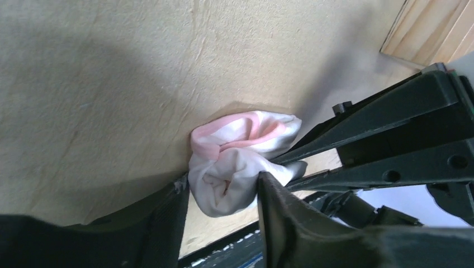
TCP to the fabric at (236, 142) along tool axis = 1.5 centimetres.
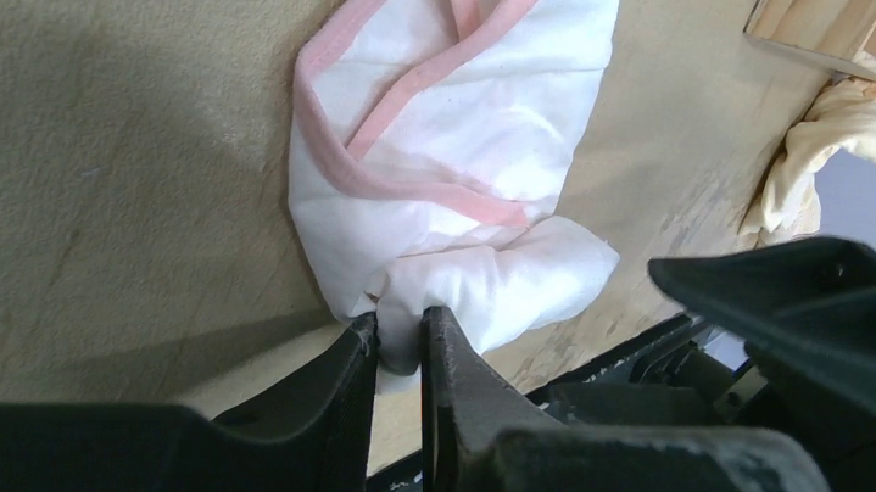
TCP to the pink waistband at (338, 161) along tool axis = 0.9 centimetres.
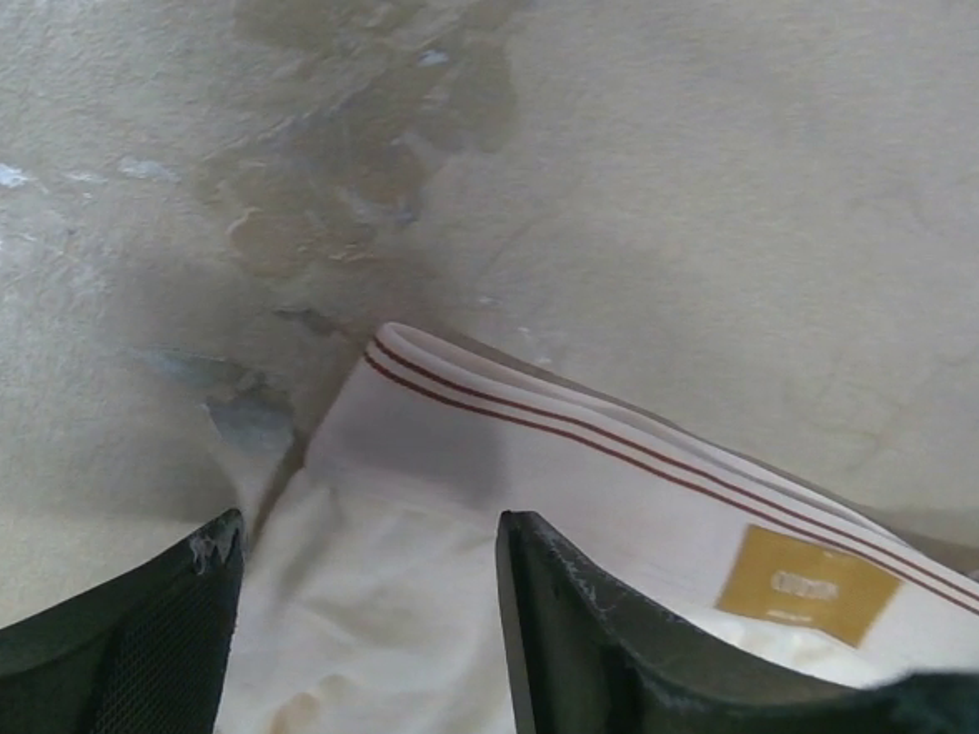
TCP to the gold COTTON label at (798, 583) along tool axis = 1.4 centimetres.
